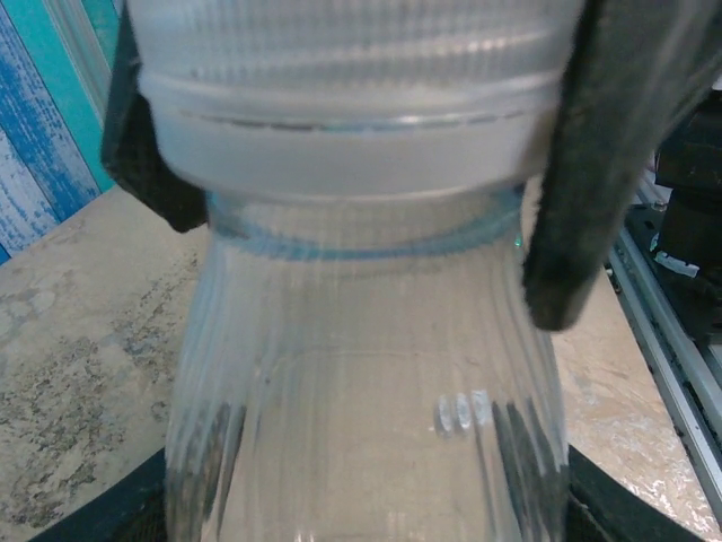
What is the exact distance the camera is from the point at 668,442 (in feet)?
0.861

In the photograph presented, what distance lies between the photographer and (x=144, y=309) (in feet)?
1.445

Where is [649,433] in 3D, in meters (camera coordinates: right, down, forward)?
(0.177, 0.100, 0.269)

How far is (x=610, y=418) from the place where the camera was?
281 mm

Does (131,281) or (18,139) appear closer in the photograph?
(131,281)

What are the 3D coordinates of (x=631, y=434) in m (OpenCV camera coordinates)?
(0.166, 0.100, 0.270)

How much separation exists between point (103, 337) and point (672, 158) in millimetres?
507

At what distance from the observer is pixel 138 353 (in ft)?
1.271

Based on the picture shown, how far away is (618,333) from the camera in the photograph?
0.337 metres

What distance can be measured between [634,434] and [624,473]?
30mm

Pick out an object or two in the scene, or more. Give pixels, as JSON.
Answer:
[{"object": "clear bottle", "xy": [361, 384]}, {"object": "ridged white cap", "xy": [350, 102]}]

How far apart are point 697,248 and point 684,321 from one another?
6.6 centimetres

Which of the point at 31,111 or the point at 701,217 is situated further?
the point at 31,111

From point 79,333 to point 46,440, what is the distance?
0.127m

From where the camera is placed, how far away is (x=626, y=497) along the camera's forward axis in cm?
6.0

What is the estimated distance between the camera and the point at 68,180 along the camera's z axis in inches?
26.53

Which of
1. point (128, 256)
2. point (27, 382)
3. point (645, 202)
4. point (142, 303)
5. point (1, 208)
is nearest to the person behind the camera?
point (27, 382)

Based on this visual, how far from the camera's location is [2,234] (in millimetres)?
578
